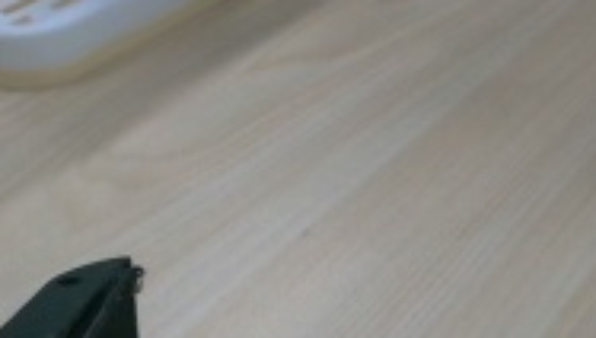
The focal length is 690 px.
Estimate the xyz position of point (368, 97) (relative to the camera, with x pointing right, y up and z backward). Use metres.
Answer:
(0.029, 0.028, -0.284)

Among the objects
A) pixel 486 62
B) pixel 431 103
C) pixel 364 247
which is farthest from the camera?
pixel 486 62

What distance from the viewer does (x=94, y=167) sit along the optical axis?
0.785ft

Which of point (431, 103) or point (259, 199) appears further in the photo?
point (431, 103)

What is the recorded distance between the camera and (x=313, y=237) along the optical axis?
0.229m

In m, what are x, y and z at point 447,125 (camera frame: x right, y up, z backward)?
(0.060, 0.017, -0.277)

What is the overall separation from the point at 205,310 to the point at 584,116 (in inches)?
7.31

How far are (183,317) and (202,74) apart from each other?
0.366ft

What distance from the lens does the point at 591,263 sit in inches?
9.31

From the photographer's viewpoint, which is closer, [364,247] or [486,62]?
[364,247]

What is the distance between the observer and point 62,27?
251mm

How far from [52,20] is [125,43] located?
33 mm

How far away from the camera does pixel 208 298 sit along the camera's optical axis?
20.8 centimetres

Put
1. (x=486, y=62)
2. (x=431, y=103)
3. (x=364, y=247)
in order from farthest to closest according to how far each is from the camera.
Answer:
(x=486, y=62), (x=431, y=103), (x=364, y=247)

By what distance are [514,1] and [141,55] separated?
0.185m

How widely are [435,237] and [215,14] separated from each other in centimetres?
14.3

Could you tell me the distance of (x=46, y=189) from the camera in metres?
0.230

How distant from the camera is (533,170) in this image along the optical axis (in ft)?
0.872

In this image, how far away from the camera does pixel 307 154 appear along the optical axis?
25.7 centimetres

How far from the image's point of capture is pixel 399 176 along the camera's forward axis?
0.254m

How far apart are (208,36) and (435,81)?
0.317 feet

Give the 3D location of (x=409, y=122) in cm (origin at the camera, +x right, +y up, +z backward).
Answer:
(4.4, 1.8, -27.6)
